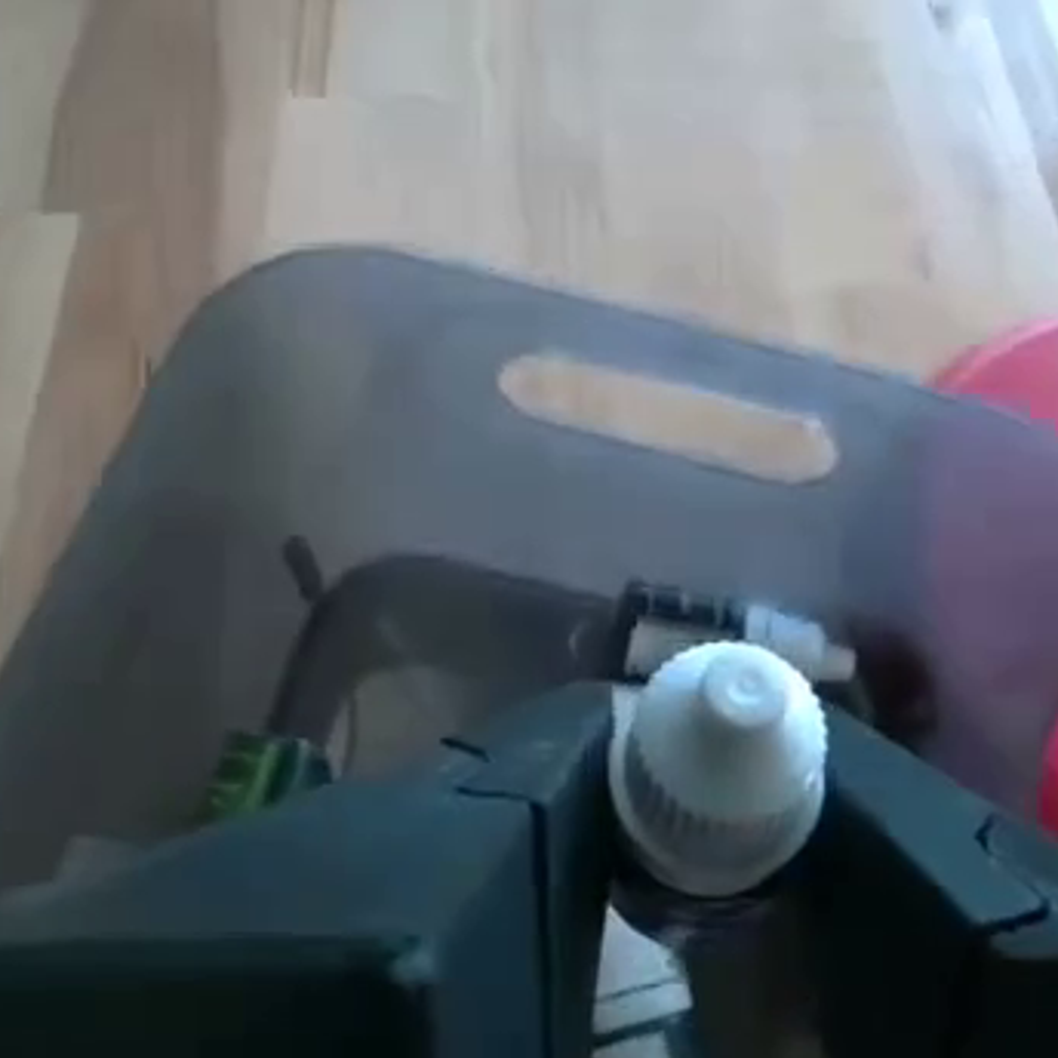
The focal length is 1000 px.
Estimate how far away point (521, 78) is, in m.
0.287
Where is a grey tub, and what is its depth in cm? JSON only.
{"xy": [530, 524], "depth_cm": 20.6}
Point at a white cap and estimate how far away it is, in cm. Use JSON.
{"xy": [727, 828], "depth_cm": 7.9}
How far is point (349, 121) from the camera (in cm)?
27.1
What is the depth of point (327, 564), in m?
0.207
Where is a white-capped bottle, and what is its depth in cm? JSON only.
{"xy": [727, 748], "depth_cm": 7.7}
